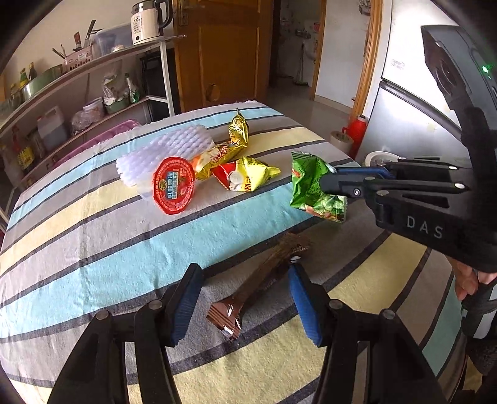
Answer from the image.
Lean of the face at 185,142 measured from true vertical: 57 deg
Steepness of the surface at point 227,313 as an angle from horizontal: 19 deg
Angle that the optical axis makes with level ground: 47 deg
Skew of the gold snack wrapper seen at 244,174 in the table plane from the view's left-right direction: 4 deg
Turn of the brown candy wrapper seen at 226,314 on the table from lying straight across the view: 50 deg
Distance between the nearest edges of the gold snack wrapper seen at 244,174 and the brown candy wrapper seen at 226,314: 4.9 centimeters
